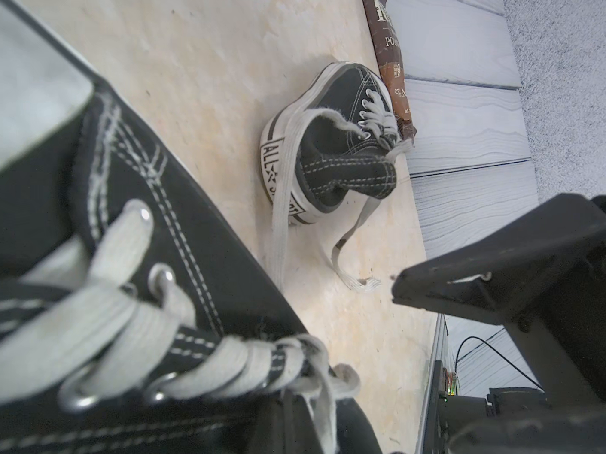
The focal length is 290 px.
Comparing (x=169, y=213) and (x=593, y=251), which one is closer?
(x=169, y=213)

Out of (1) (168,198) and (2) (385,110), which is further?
(2) (385,110)

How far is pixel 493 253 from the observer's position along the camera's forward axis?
11.3 centimetres

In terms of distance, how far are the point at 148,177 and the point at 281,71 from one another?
16.6cm

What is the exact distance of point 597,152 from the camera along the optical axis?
566mm

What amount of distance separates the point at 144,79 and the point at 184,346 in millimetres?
93

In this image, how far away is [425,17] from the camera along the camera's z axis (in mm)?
622

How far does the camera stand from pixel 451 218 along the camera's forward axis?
2.207 feet

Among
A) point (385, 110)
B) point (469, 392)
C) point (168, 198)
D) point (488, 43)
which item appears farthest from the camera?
point (469, 392)

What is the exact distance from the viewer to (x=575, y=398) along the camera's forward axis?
0.128 meters

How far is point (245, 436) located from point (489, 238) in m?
0.110

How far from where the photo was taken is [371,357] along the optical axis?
0.264 metres

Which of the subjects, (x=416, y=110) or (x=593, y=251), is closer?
(x=593, y=251)

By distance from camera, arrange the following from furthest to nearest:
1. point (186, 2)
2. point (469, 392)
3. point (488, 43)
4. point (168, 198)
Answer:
1. point (469, 392)
2. point (488, 43)
3. point (186, 2)
4. point (168, 198)

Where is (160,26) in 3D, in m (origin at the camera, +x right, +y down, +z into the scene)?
(-0.059, -0.077, 0.115)

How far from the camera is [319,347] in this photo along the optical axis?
102mm

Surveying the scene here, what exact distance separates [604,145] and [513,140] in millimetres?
125

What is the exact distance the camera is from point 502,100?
60.8 centimetres

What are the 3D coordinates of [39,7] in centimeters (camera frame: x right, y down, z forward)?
(-7.4, -5.8, 7.6)

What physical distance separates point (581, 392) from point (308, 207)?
0.133 metres

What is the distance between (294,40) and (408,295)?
0.206 metres

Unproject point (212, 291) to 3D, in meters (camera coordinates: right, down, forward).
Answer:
(-0.028, 0.019, 0.085)

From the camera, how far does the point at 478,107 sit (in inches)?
24.55
